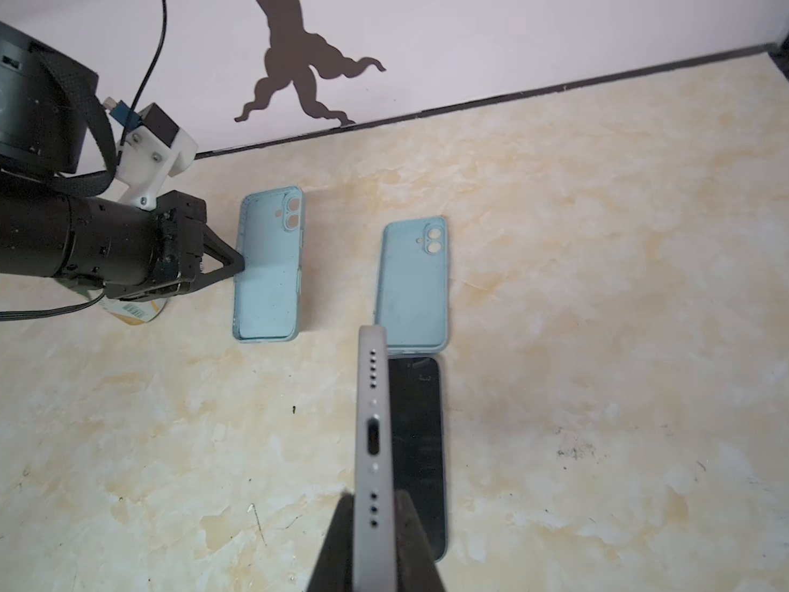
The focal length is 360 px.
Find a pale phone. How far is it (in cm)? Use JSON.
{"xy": [374, 391], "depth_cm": 9.3}
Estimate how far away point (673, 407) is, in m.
0.27
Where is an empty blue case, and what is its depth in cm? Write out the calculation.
Position in the image: (268, 279)
Endpoints: (265, 341), (272, 190)
Span in the image = sqrt((272 - 265)^2 + (341 - 190)^2) = 151 px
Real span ≈ 14.9 cm
Distance = focal length * real span / span in the image = 360 * 14.9 / 151 = 35.5 cm
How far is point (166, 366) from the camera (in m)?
0.41
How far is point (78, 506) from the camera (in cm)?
36.1
